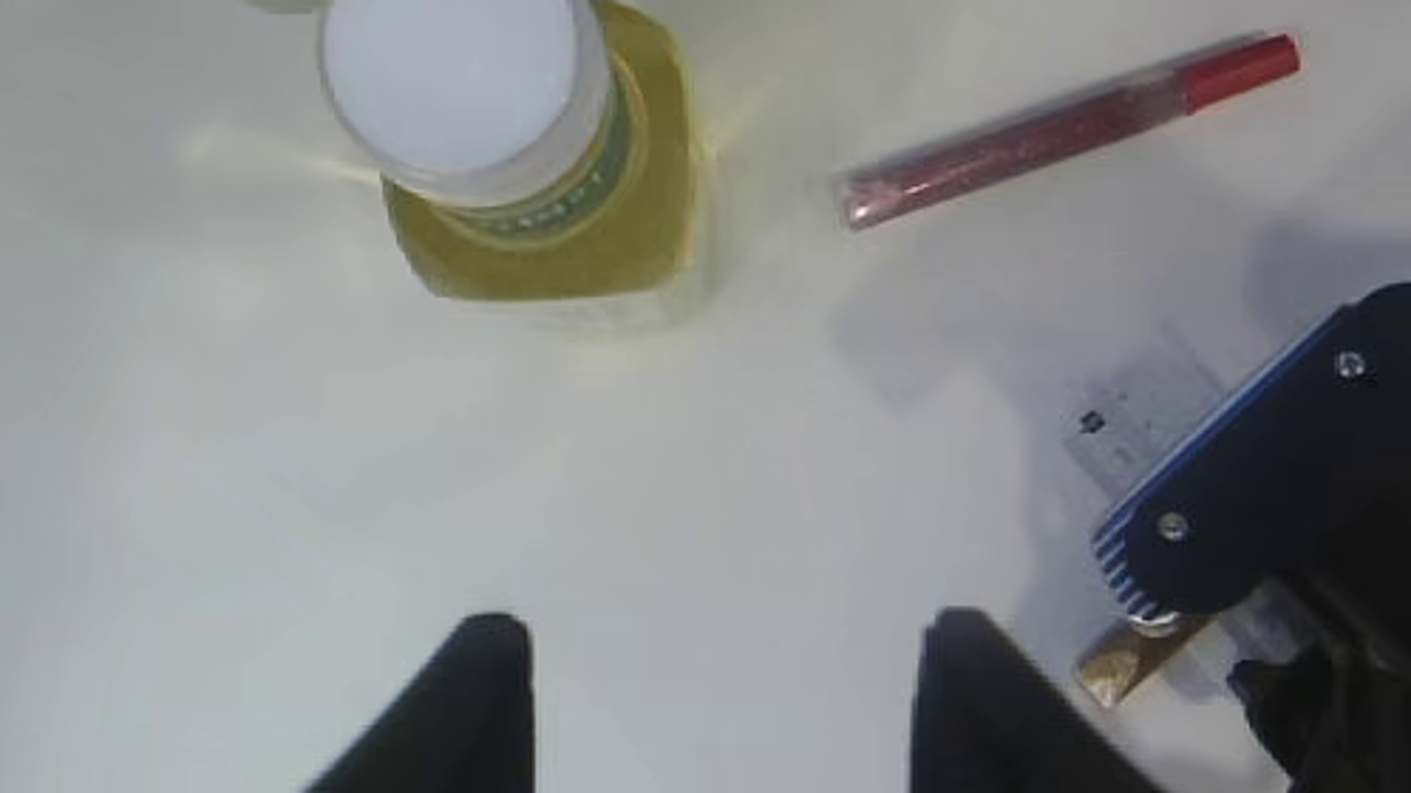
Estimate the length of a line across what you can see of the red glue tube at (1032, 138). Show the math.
Actual size ≈ 13.2 cm
Edge pixels: (840, 205), (1295, 48)
Size in pixels = sqrt((1295 - 840)^2 + (205 - 48)^2) = 481 px
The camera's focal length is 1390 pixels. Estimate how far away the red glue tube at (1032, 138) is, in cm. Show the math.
Depth = focal length * actual size / size in pixels = 1390 * 13.2 / 481 = 38.1 cm
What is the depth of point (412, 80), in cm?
19.8
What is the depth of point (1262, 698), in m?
0.357
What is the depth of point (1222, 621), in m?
0.385
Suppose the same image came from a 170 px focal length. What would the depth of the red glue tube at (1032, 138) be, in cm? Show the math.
Depth = focal length * actual size / size in pixels = 170 * 13.2 / 481 = 4.7 cm
